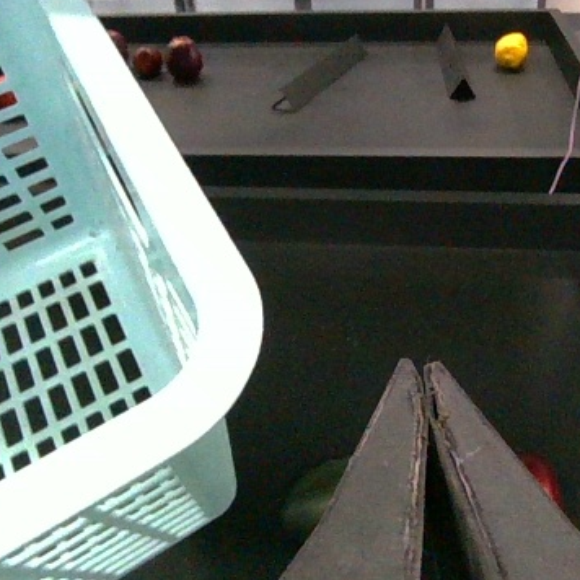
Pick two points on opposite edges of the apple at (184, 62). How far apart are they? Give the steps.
Physical size ≈ 9.4 cm
Edge pixels: (184, 36), (184, 83)
Size in pixels = 83 - 36 = 47 px
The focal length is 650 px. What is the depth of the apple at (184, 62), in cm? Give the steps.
Depth = focal length × physical size / size in pixels = 650 × 9.4 / 47 = 130.0 cm
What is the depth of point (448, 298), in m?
0.75
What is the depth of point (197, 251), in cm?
18.6
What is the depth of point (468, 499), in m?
0.07
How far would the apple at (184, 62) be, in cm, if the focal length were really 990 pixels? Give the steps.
Depth = focal length × physical size / size in pixels = 990 × 9.4 / 47 = 198.0 cm
